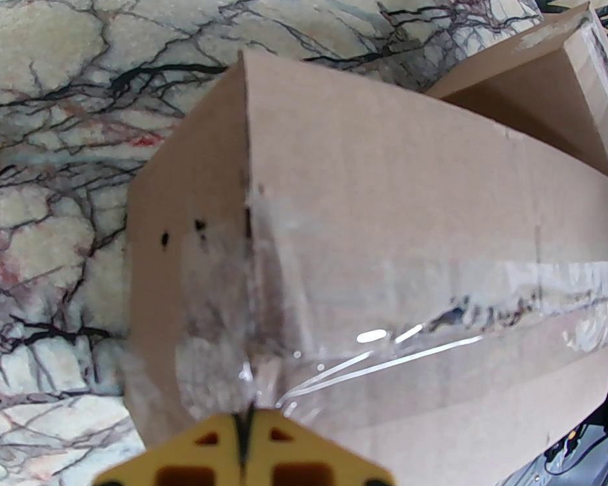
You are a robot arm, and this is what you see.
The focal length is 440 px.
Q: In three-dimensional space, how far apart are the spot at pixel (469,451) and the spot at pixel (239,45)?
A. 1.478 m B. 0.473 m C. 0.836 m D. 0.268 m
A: D. 0.268 m
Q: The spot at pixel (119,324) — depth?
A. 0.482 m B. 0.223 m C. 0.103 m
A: B. 0.223 m
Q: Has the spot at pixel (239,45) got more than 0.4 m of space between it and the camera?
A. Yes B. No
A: B. No
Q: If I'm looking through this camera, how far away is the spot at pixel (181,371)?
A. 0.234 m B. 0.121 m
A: B. 0.121 m
